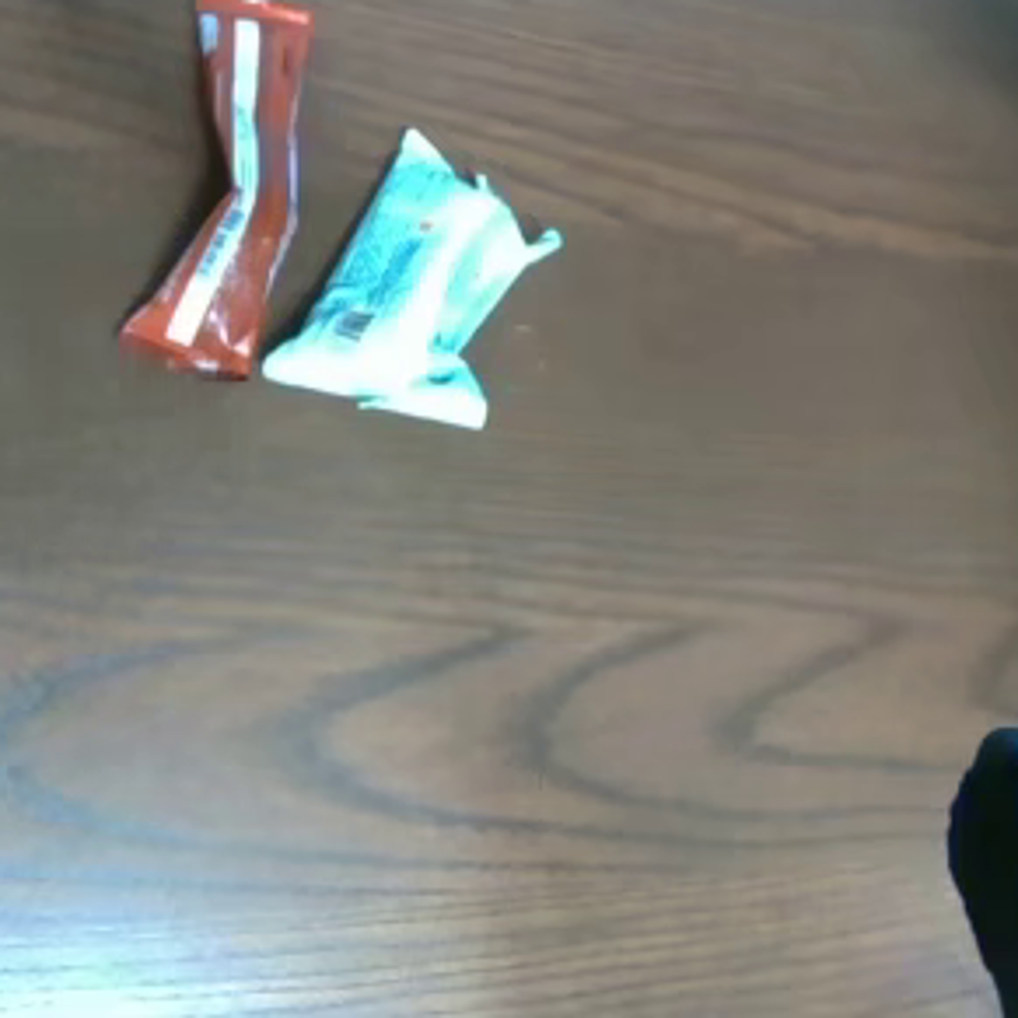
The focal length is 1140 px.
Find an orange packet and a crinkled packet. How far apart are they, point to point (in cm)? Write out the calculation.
Orange packet: pixel (201, 323), depth ≈ 43.1 cm
Crinkled packet: pixel (442, 250), depth ≈ 44.9 cm
Gap in the image plane ≈ 9.7 cm
Depth gap = 44.9 - 43.1 = 1.8 cm
Distance = √(gap in the image plane² + depth gap²) = √(9.7² + 1.8²) = 9.9 cm
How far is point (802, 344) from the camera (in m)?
0.542
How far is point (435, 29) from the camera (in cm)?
51.5
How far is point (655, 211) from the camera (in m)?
0.532
